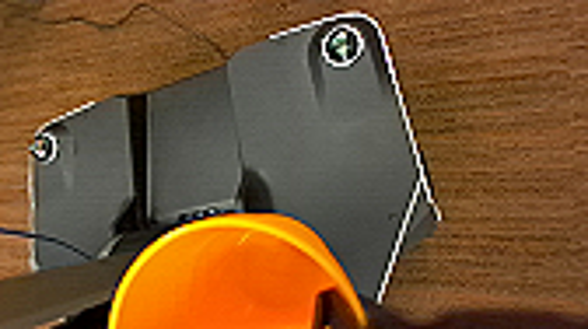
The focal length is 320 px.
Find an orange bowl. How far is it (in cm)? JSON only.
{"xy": [232, 274], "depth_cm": 16.0}
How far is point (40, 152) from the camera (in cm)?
55.3
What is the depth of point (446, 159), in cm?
55.9
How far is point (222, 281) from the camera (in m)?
0.156
